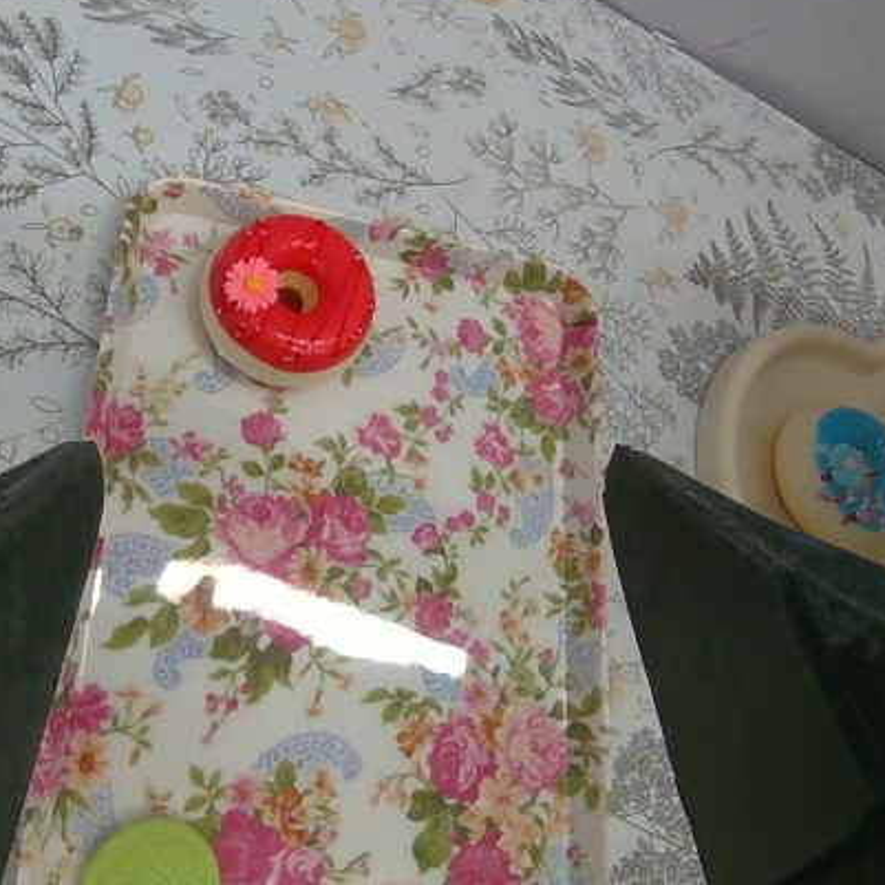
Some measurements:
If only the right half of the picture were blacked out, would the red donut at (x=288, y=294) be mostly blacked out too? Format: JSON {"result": "no"}
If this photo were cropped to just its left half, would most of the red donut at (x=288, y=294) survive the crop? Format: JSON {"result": "yes"}
